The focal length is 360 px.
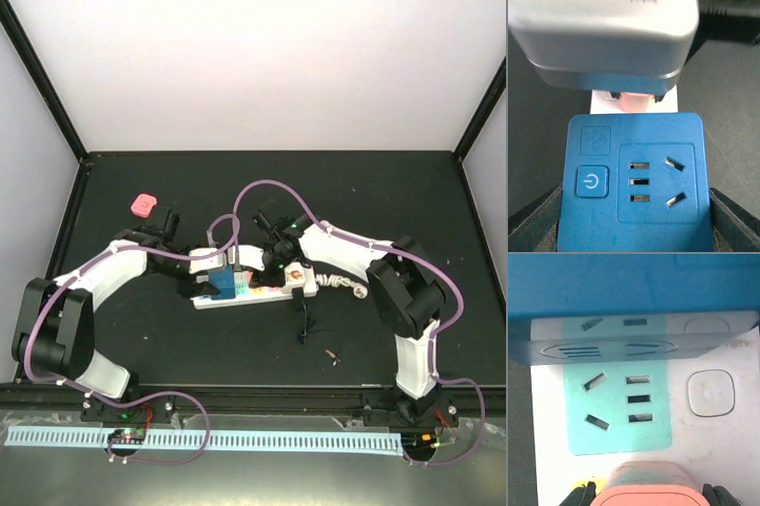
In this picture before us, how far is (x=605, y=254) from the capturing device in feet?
0.165

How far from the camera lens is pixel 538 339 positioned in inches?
2.68

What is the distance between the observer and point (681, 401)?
11.8 centimetres

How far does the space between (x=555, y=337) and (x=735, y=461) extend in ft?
0.256

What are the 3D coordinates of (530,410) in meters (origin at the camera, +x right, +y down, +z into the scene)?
(-0.042, 0.013, 0.146)

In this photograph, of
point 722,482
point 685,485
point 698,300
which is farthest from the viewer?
point 722,482

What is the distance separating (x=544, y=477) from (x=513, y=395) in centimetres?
4.4

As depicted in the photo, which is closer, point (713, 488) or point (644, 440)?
point (713, 488)

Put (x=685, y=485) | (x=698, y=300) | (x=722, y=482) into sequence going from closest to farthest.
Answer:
1. (x=698, y=300)
2. (x=685, y=485)
3. (x=722, y=482)

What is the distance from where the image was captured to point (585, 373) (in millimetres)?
117

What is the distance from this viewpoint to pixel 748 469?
117 millimetres

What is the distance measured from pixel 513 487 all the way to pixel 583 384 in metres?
0.060

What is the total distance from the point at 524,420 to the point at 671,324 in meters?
0.104

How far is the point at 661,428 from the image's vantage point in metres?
0.117

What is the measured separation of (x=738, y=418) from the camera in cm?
11.8

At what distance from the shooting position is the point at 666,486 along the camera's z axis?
75mm

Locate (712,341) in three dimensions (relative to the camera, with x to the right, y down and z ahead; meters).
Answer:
(0.018, -0.009, 0.082)

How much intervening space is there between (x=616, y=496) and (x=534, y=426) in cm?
5.3

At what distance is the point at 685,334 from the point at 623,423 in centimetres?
5.4

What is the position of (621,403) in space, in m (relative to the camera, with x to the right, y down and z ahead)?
(-0.004, 0.008, 0.117)

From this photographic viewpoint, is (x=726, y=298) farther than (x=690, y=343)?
No

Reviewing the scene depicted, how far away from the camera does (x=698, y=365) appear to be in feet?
0.389

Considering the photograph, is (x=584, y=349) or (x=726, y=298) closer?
(x=726, y=298)
